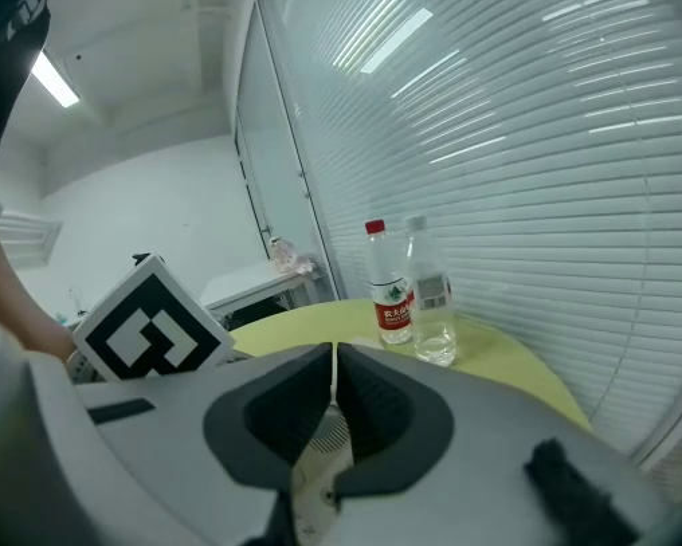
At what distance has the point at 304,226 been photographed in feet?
3.312

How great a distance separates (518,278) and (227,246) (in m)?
2.817

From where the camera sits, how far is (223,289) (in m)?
1.036

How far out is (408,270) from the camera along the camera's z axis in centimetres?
26.0

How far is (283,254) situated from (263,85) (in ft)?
3.298

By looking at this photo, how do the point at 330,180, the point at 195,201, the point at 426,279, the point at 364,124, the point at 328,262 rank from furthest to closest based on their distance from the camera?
the point at 195,201 > the point at 328,262 > the point at 330,180 > the point at 364,124 > the point at 426,279

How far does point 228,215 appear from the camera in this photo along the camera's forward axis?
2.381 metres

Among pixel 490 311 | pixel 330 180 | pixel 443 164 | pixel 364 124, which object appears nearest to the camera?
pixel 443 164

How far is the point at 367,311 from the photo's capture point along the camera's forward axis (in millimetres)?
520

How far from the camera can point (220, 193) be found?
7.510 feet

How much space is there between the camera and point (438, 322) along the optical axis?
0.849ft

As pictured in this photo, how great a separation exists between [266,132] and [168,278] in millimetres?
1343

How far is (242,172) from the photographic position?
2368 millimetres

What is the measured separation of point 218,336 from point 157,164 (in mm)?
3227

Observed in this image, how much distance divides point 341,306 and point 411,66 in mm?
609

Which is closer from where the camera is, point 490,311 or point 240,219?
point 490,311

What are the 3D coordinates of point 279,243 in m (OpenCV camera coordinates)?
(-0.332, -0.157, 1.060)

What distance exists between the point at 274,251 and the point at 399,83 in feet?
3.105

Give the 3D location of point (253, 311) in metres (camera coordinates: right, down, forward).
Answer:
(-0.579, 0.268, 1.282)

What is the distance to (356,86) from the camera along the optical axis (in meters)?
0.397

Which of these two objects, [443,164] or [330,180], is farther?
[330,180]

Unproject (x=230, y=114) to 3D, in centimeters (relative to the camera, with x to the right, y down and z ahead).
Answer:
(-140.4, -196.8, 188.3)

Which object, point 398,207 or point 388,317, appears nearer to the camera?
point 388,317
